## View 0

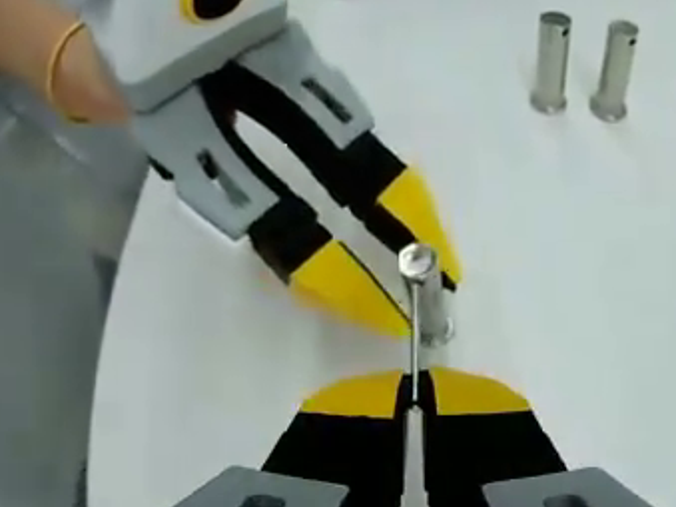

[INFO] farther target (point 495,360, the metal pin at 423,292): point 495,360
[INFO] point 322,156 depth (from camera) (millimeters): 161
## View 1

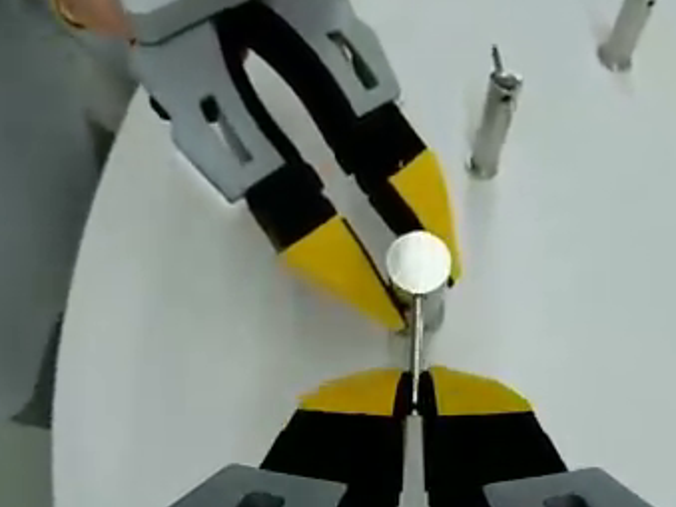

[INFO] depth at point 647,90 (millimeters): 207
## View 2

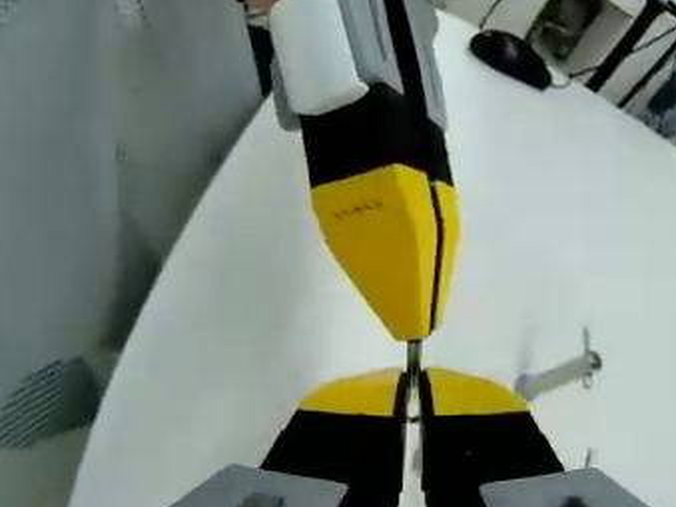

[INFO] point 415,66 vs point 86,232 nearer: point 415,66
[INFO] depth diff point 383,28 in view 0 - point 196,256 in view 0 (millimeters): 90
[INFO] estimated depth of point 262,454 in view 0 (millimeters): 174
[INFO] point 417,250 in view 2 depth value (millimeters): 98
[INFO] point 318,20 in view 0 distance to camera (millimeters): 375
